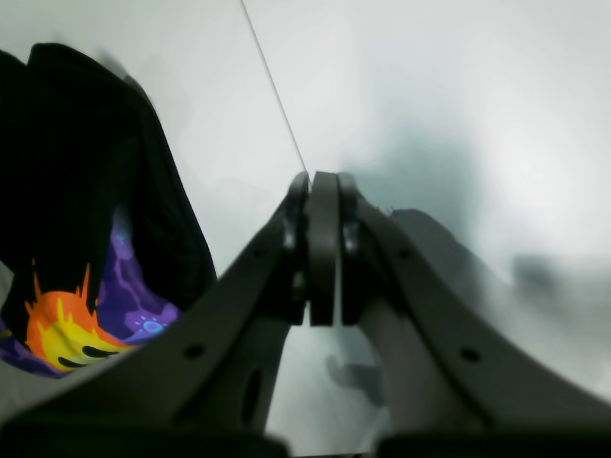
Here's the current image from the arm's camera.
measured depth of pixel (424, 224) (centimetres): 16.2
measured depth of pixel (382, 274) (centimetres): 7.9
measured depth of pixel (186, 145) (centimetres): 22.0
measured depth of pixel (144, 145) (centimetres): 23.0
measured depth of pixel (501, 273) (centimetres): 15.0
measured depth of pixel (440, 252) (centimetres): 16.1
